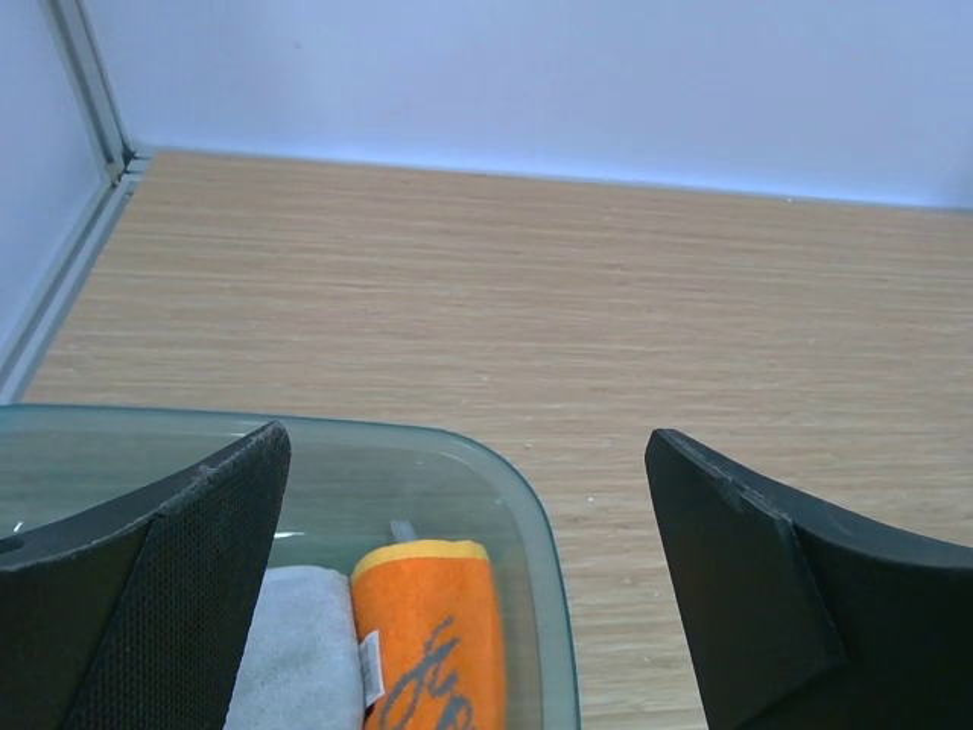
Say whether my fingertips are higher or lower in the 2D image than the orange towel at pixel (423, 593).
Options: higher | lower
higher
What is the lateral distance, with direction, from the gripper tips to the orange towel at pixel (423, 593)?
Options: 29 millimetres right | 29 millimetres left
29 millimetres left
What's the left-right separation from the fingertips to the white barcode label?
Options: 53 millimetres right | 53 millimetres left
53 millimetres left
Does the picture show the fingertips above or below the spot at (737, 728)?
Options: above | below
above
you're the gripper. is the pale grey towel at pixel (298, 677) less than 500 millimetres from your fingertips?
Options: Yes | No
Yes
